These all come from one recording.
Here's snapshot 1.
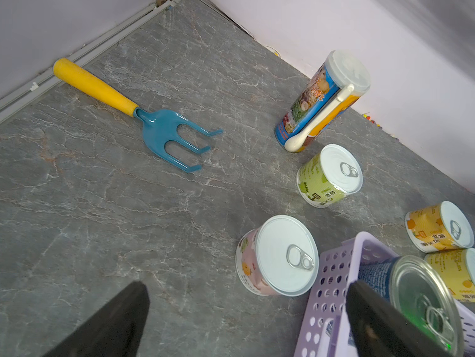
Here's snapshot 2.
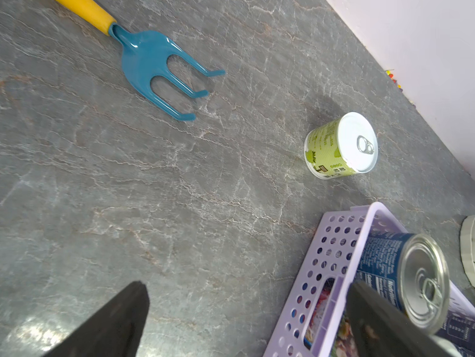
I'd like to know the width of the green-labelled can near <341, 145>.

About 6.9 cm.

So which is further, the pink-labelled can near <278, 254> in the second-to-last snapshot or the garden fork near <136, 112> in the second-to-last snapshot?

The garden fork.

